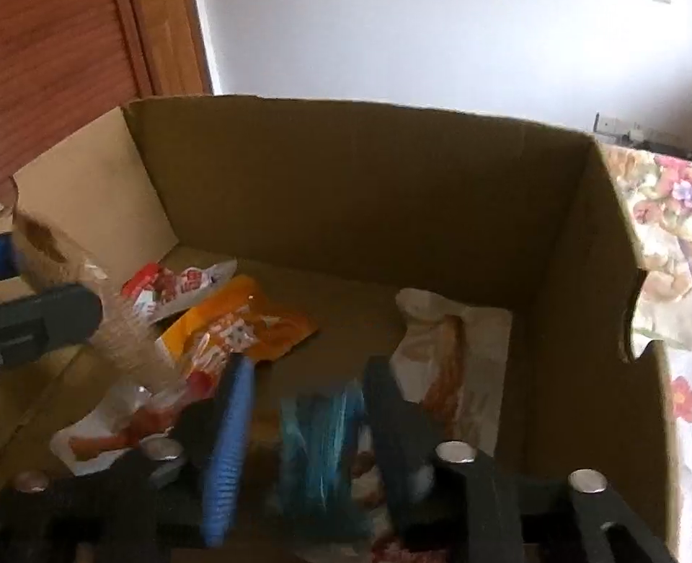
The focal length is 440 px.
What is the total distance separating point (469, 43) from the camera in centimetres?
152.0

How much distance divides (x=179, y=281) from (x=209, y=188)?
68mm

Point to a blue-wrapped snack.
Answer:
[319,459]

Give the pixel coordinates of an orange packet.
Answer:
(246, 326)

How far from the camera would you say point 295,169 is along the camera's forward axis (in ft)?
0.847

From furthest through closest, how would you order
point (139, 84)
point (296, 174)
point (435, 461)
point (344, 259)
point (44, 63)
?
point (139, 84), point (44, 63), point (344, 259), point (296, 174), point (435, 461)

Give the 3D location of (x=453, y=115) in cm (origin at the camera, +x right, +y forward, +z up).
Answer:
(5.5, 20.7, 8.2)

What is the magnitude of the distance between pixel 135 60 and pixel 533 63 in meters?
1.422

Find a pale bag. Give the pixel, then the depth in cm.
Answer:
(452,345), 23.5 cm

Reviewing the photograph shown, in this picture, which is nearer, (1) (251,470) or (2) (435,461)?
(2) (435,461)

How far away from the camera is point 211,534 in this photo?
2.52 inches

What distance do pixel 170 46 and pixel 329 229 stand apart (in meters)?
1.815

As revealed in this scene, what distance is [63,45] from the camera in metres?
0.691

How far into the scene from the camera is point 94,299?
4.65 inches

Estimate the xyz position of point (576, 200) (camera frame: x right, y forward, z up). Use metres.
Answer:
(0.119, 0.204, 0.039)

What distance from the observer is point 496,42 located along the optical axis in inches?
58.25

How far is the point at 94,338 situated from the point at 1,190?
796 mm

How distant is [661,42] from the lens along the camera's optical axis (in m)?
1.194

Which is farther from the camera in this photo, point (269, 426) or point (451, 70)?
point (451, 70)

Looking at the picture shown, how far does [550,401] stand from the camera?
181 millimetres
